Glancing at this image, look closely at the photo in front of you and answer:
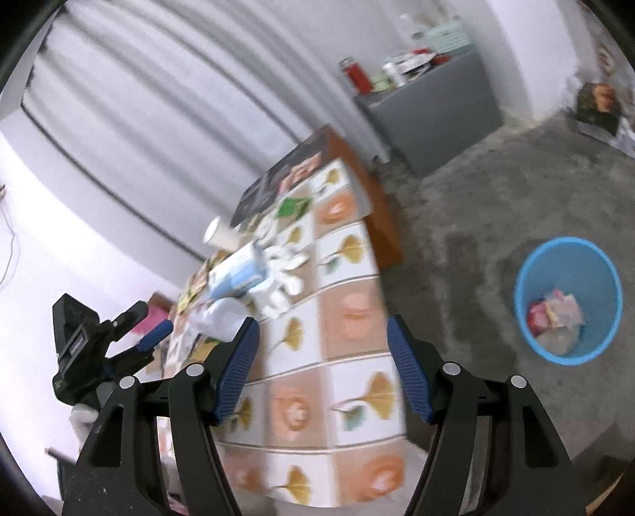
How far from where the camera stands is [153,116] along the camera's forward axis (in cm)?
84.3

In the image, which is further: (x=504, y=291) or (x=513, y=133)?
(x=513, y=133)

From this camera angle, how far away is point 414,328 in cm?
67.7

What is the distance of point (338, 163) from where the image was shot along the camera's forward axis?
47.7cm

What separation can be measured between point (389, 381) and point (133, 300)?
5.529ft

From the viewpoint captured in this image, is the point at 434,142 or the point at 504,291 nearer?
the point at 504,291

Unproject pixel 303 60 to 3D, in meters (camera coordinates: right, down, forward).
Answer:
(-0.081, -0.865, 0.789)

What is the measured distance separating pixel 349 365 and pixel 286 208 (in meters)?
0.373

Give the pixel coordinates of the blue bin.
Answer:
[568,300]

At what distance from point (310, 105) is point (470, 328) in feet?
3.452

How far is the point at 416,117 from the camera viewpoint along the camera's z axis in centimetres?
77.1

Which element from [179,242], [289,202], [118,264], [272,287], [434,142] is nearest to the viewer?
[272,287]

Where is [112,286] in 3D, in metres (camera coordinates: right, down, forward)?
(-1.350, 0.158, 1.145)

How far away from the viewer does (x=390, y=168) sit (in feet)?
3.781

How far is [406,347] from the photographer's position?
0.287 feet

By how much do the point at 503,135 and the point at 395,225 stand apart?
2.249ft

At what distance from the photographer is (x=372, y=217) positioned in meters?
0.710

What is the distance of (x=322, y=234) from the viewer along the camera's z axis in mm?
393
